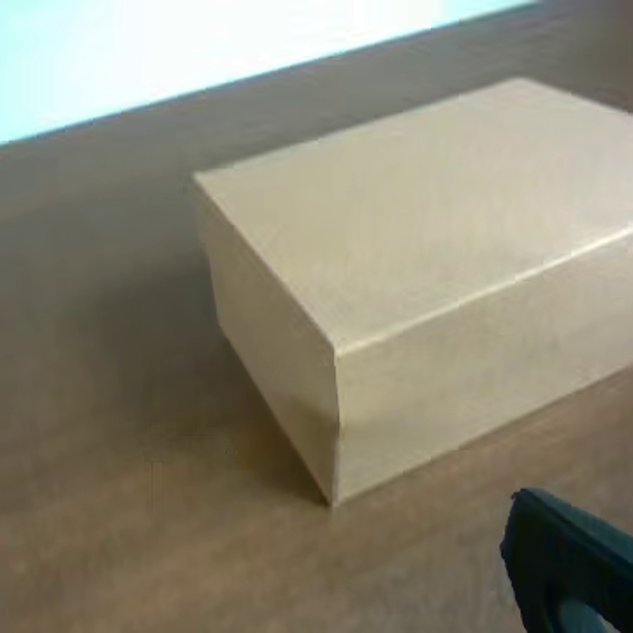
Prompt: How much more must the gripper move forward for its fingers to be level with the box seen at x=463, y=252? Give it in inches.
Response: roughly 5.0 in

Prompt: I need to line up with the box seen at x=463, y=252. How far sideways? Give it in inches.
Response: right: 3.3 in

